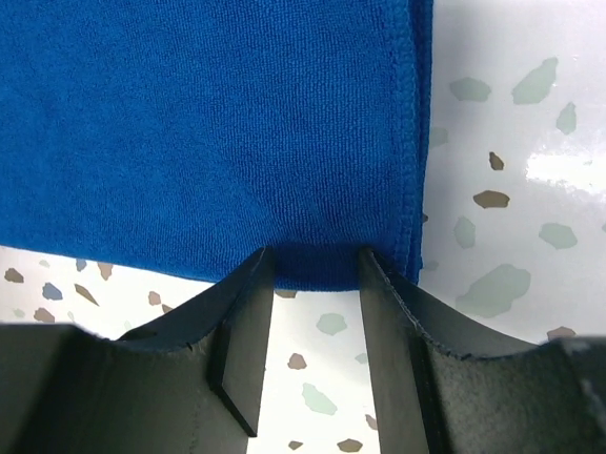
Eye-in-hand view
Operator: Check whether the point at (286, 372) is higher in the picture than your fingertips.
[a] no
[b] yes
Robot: [a] no
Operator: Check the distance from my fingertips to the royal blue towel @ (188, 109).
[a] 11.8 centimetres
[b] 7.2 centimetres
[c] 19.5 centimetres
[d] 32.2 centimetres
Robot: [b] 7.2 centimetres
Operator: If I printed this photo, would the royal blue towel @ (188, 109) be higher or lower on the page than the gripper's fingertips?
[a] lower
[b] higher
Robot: [b] higher
